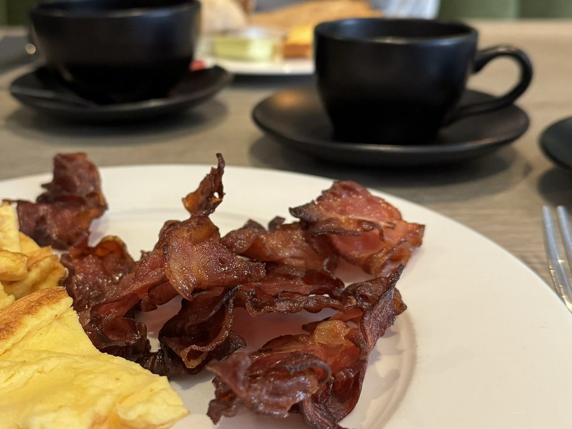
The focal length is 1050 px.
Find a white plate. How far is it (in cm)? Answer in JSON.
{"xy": [257, 65], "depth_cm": 75.5}
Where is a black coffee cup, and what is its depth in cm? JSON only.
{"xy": [403, 77], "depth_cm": 53.5}
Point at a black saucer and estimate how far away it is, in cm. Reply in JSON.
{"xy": [323, 137], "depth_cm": 57.0}
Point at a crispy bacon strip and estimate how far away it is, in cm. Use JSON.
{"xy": [170, 275], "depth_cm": 39.8}
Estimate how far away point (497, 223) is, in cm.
50.2
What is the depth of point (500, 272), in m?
0.421
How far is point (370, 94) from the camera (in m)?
0.544
